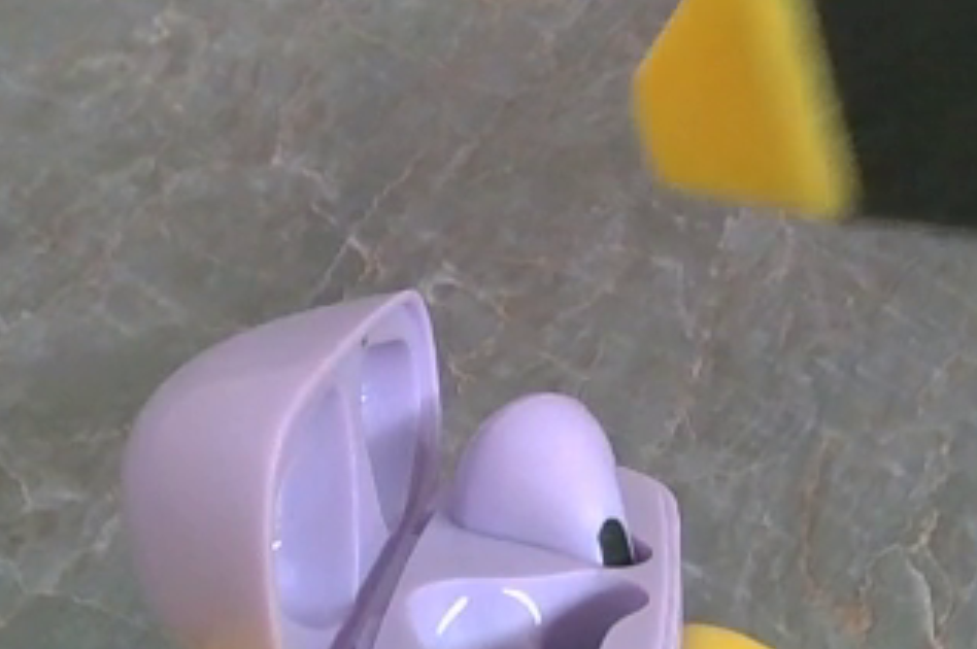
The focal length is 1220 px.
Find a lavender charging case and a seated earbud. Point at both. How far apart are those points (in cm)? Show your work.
Lavender charging case: pixel (323, 564), depth ≈ 8.1 cm
Seated earbud: pixel (536, 480), depth ≈ 9.1 cm
Gap in the image plane ≈ 1.5 cm
Depth gap = 9.1 - 8.1 = 1.0 cm
Distance = √(gap in the image plane² + depth gap²) = √(1.5² + 1.0²) = 1.8 cm
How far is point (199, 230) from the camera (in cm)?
39.5
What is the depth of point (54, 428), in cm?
33.0
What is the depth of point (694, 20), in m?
0.143
